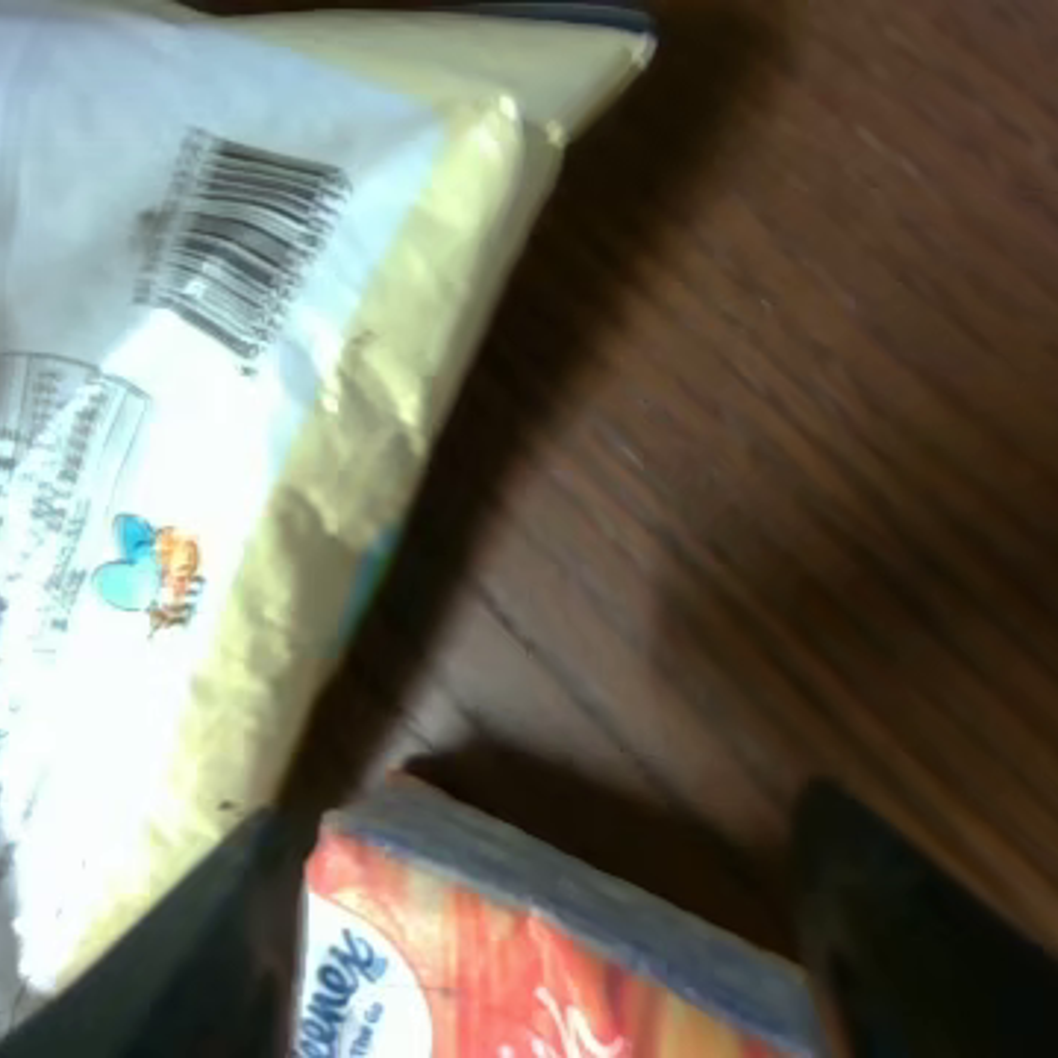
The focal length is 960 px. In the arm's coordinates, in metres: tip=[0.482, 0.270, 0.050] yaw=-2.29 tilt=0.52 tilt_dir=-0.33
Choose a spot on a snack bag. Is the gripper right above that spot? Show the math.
Snack bag: at (489, 953)
Spot straight below the gripper: (592, 767)
Offset right in the picture ~ -0.011 m
Offset up in the picture ~ -0.021 m
Picture right, in the arm's axes = (cos(yaw), sin(yaw)) = (cos(-2.29), sin(-2.29)) = (-0.659, -0.752)
Picture up, in the arm's axes = (-sin(yaw), cos(yaw)) = (0.752, -0.659)
Move = offset right * picture right + offset up * picture up = -0.011 * (-0.659, -0.752) + (-0.021) * (0.752, -0.659) = (-0.009, 0.022) m
Goal = tip + move = (0.482, 0.270) + (-0.009, 0.022) = (0.473, 0.292) m
Distance to move = sqrt((-0.009)**2 + 0.022**2) = 0.024 m
Lined up (within 0.02 m)? 0.024 >= 0.02, so no
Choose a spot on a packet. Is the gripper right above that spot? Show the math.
Packet: at (45, 263)
Spot straight below the gripper: (592, 767)
Offset right in the picture ~ -0.050 m
Offset up in the picture ~ 0.063 m
Picture right, in the arm's axes = (cos(yaw), sin(yaw)) = (cos(-2.29), sin(-2.29)) = (-0.659, -0.752)
Picture up, in the arm's axes = (-sin(yaw), cos(yaw)) = (0.752, -0.659)
Move = offset right * picture right + offset up * picture up = -0.050 * (-0.659, -0.752) + 0.063 * (0.752, -0.659) = (0.080, -0.004) m
Goal = tip + move = (0.482, 0.270) + (0.080, -0.004) = (0.562, 0.266) m
Distance to move = sqrt(0.080**2 + (-0.004)**2) = 0.080 m
Lined up (within 0.02 m)? 0.080 >= 0.02, so no
